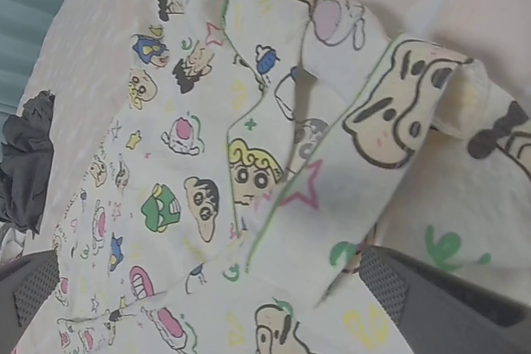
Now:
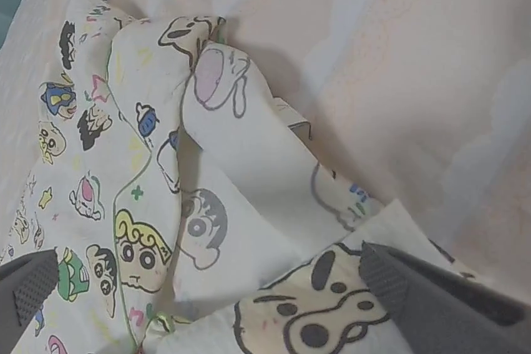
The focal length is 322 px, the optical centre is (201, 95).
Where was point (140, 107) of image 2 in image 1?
[260, 48]
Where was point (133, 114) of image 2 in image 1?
[252, 55]
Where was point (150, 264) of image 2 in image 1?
[263, 184]
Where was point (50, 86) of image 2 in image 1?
[141, 38]
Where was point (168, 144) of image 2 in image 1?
[289, 78]
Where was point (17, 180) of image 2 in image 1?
[90, 129]
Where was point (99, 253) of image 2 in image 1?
[199, 183]
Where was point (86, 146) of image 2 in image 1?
[184, 90]
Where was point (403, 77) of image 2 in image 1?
[488, 28]
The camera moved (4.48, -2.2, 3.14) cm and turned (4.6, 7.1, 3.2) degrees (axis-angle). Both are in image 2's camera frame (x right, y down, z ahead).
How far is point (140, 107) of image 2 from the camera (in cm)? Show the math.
Same point in image 1: (260, 48)
Lens distortion: small
Corrected for the turn = (260, 48) rotated by (-4.6, -7.1, -3.2) degrees = (217, 73)
Parallax in x = 217 - 140 = 77 px
Pixels from centre = 217 - 201 = 16 px
Depth = (focal length * move right - pixels from centre * move ahead) / parallax = (322 * 4.48 - 16 * 3.14) / 77 = (1442.56 - 50.24) / 77 = 1392.32 / 77 = 18.1 cm
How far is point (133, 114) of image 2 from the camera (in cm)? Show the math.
Same point in image 1: (252, 55)
Lens distortion: small
Corrected for the turn = (252, 55) rotated by (-4.6, -7.1, -3.2) degrees = (210, 80)
Parallax in x = 210 - 133 = 77 px
Pixels from centre = 210 - 201 = 9 px
Depth = (focal length * move right - pixels from centre * move ahead) / parallax = (322 * 4.48 - 9 * 3.14) / 77 = (1442.56 - 28.26) / 77 = 1414.3 / 77 = 18.4 cm
